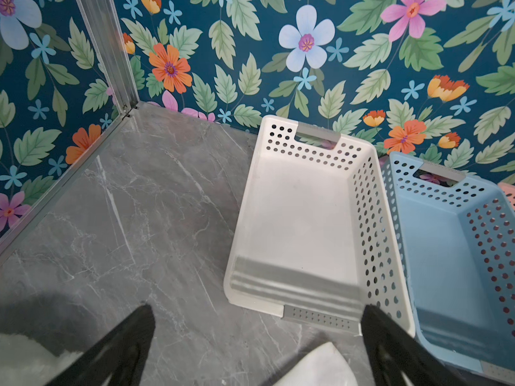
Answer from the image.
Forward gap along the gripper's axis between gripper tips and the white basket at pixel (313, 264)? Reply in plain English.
The forward offset of the white basket at pixel (313, 264) from the gripper's fingertips along the approach axis is 7.3 inches.

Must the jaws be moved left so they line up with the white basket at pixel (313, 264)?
no

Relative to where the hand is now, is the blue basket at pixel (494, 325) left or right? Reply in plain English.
The side of the gripper that the blue basket at pixel (494, 325) is on is the right.

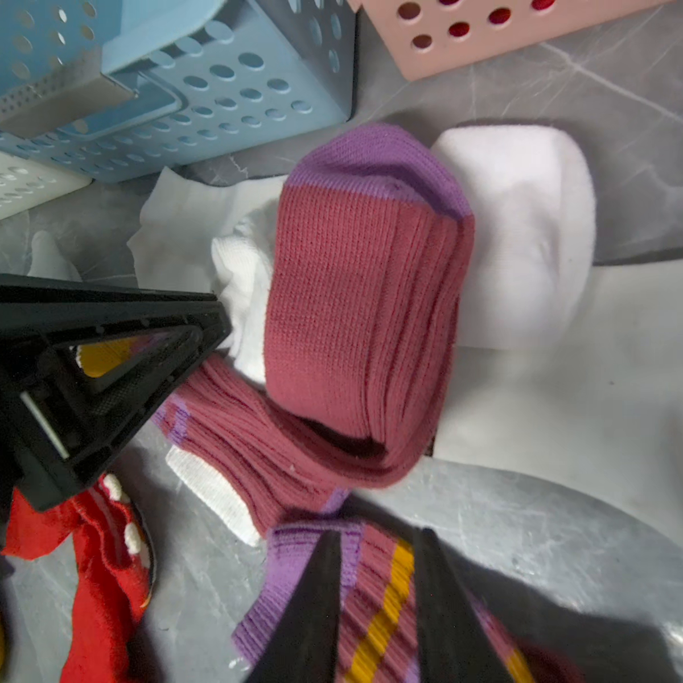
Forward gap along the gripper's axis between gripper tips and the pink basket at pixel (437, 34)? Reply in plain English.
The forward offset of the pink basket from the gripper's fingertips along the approach axis is 4.6 inches.

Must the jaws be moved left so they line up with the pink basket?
no

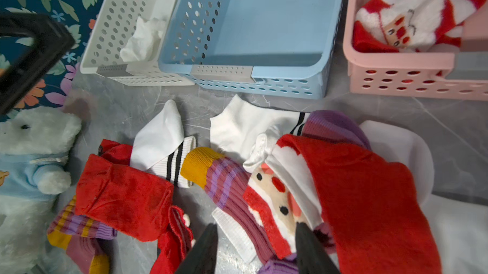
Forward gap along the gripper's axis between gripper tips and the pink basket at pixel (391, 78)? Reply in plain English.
The forward offset of the pink basket from the gripper's fingertips along the approach axis is 3.9 inches.

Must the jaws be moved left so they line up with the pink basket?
no

